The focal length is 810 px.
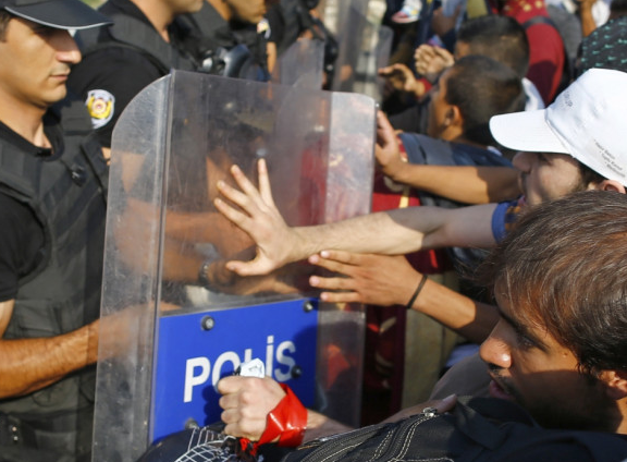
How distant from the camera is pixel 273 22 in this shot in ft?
19.1

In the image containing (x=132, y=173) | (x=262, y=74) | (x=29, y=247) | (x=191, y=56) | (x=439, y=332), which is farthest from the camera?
(x=262, y=74)

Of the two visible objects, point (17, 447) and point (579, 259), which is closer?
point (579, 259)

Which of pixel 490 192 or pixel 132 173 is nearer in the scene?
pixel 132 173

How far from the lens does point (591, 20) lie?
5.21 meters

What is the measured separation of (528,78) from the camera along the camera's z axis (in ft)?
14.2

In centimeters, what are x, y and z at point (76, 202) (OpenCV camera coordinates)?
(-68, -8, 235)

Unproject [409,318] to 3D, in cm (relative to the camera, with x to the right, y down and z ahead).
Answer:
(32, 29, 268)

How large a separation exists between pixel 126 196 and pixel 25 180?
45 cm

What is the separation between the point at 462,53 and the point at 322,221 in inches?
79.9

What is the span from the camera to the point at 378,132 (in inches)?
112

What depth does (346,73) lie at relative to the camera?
5762 millimetres

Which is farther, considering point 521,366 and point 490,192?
point 490,192

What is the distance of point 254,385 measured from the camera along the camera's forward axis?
1.89m

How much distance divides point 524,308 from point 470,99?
1.91m

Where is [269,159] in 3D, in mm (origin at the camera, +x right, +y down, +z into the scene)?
(-117, -189, 2160)

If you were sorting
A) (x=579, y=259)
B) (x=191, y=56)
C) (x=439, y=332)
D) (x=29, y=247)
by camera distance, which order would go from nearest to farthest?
(x=579, y=259) → (x=29, y=247) → (x=439, y=332) → (x=191, y=56)

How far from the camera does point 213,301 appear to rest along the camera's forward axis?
2026 mm

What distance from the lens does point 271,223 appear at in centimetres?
207

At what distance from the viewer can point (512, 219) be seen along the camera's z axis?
7.57 feet

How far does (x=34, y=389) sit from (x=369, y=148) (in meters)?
1.17

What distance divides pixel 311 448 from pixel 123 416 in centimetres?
63

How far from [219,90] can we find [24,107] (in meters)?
0.80
